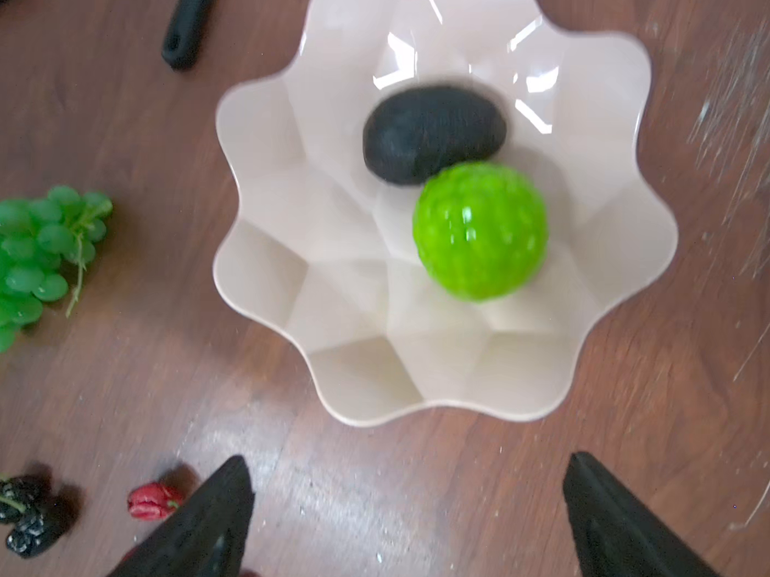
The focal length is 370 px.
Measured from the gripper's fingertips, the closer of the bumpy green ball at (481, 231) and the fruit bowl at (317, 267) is the bumpy green ball.
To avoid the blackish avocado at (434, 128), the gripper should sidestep left.
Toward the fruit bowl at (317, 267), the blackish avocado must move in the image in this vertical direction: down.
